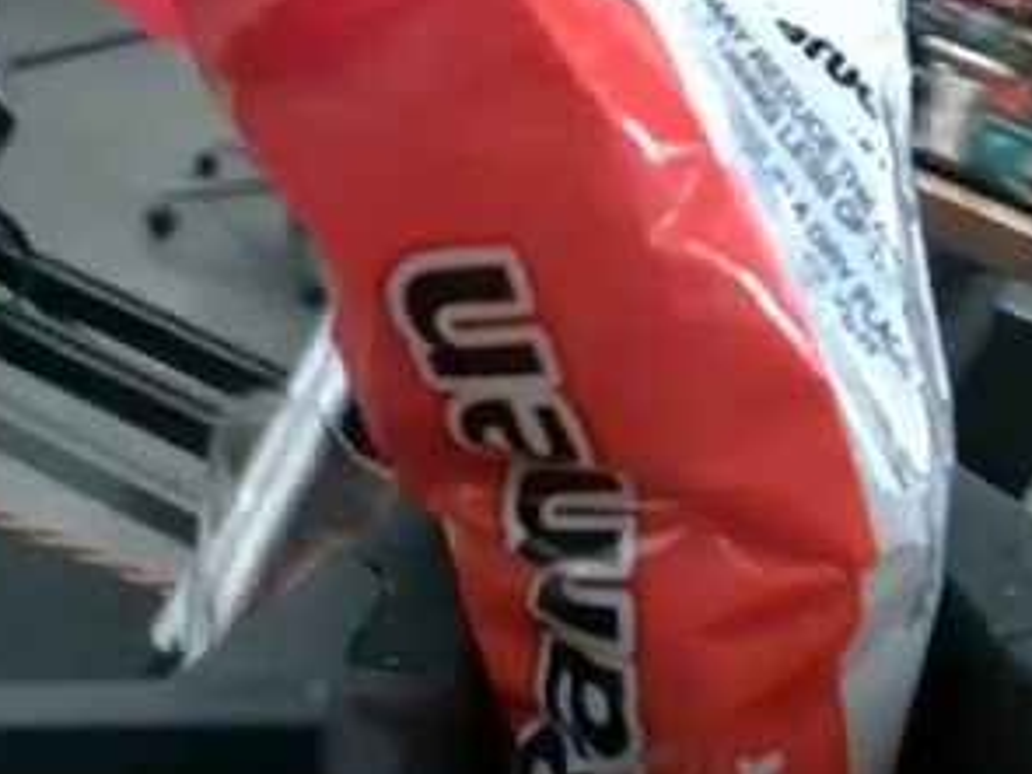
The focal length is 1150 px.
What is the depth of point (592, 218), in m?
0.060
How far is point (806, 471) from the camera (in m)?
0.062
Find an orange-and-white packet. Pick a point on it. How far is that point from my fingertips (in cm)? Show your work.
Where the fingertips would meet: pixel (618, 472), depth: about 10.9 cm
Orange-and-white packet: pixel (617, 309), depth: about 6.1 cm
Ahead = object depth - fingertip depth = 6.1 - 10.9 = -4.8 cm
Right of the fingertips: about -0.5 cm
Down from the fingertips: about -1.7 cm
Distance = sqrt(ahead^2 + right^2 + down^2) = sqrt((-4.8)^2 + (-0.5)^2 + (-1.7)^2) = 5.1 cm
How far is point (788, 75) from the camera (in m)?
0.069
